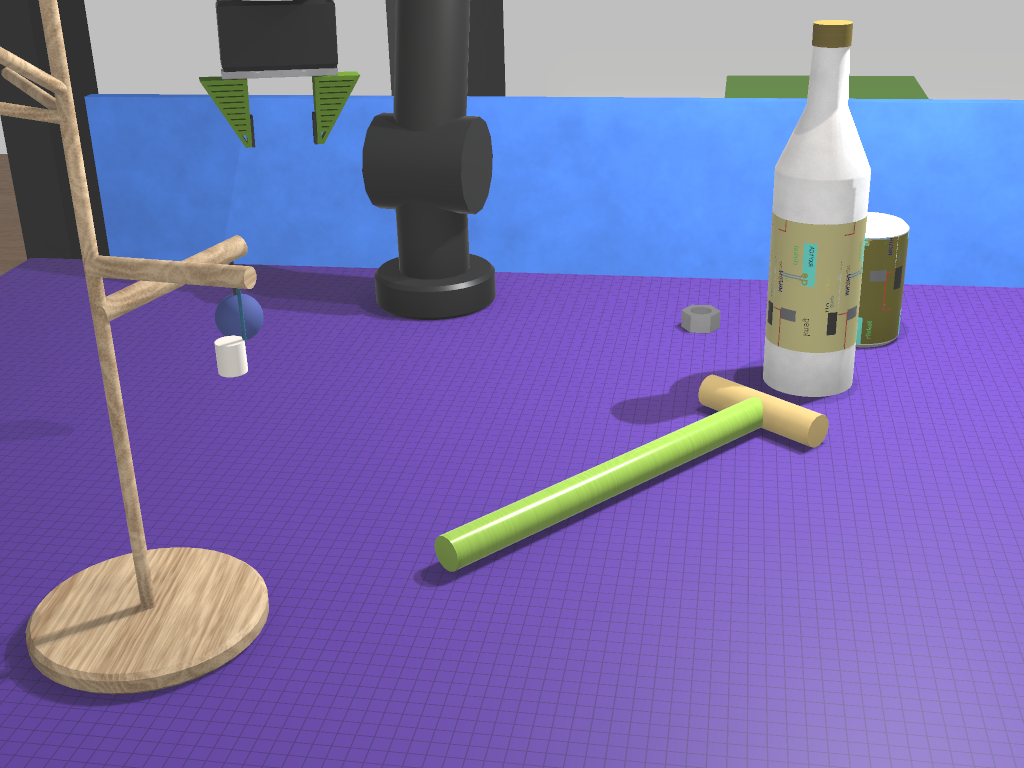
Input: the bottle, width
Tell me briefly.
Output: Around 74 mm across.
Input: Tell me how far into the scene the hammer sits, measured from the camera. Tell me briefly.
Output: About 910 mm.
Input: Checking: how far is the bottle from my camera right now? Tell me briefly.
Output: Depth: 1009 mm.
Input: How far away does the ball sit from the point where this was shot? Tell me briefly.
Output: Looks like 761 mm.
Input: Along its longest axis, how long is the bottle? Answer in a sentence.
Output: I make the bottle about 303 mm.
